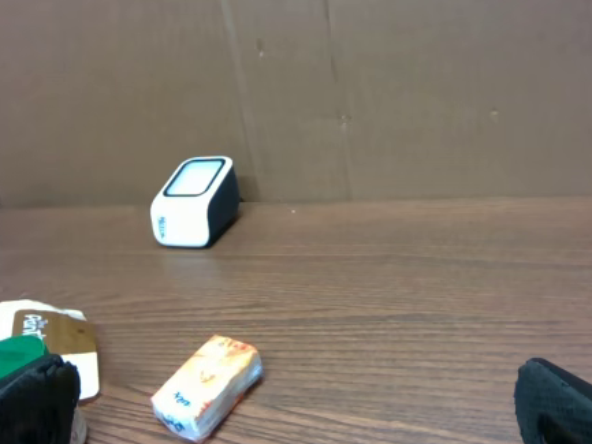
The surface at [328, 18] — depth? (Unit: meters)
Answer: 0.56 m
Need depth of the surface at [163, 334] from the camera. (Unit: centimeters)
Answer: 44 cm
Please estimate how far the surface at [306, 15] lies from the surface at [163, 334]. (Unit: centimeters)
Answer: 42 cm
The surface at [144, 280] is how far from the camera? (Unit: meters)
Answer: 0.54 m
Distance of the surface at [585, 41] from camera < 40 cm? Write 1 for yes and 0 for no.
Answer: 0
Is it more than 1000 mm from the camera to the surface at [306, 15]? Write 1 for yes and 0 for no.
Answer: 0
